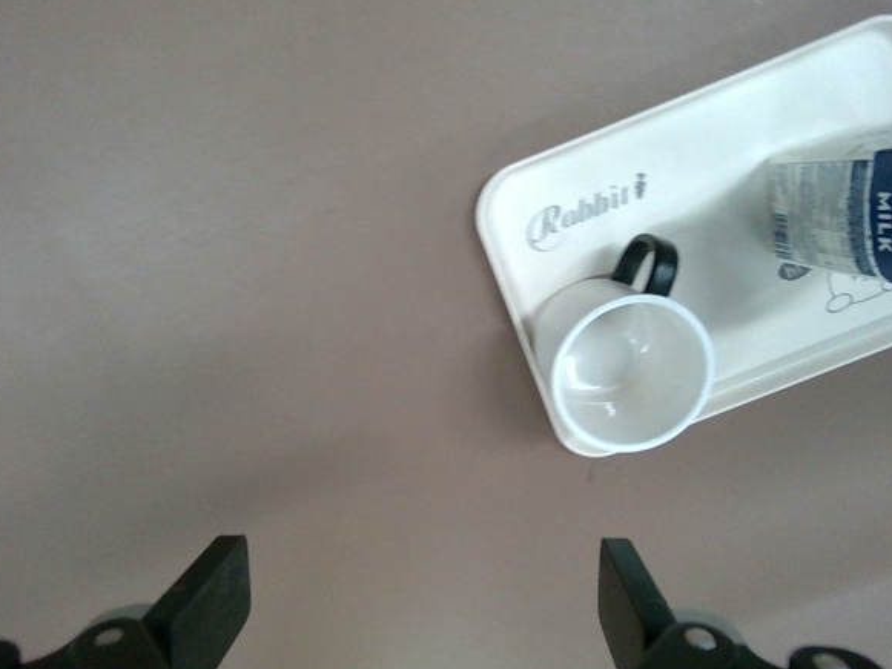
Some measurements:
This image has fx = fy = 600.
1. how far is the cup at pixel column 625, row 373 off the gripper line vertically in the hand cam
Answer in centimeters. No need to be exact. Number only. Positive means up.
+2
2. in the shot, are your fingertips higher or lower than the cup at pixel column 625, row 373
lower
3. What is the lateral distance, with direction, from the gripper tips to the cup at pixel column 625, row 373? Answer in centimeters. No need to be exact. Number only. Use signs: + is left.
-13
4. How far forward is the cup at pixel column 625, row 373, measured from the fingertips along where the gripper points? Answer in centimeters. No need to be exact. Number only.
27
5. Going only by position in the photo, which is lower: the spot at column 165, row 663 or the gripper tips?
the spot at column 165, row 663
